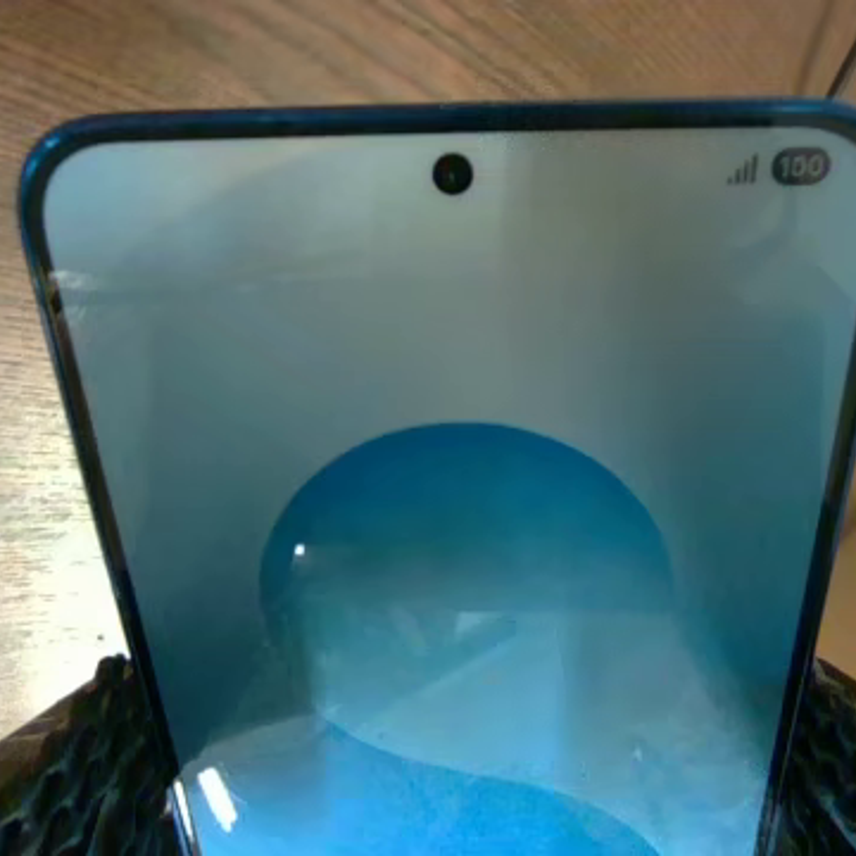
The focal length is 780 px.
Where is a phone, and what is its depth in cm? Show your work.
Pixel: (464, 336)
Opposite edges: (87, 480), (848, 477)
Size in pixels = √((848 − 87)² + (480 − 477)²) = 761 px
Actual size ≈ 7.7 cm
Depth = focal length × actual size / size in pixels = 780 × 7.7 / 761 = 7.9 cm
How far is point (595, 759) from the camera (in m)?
0.092
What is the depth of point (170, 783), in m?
0.094
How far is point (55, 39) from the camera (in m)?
0.139
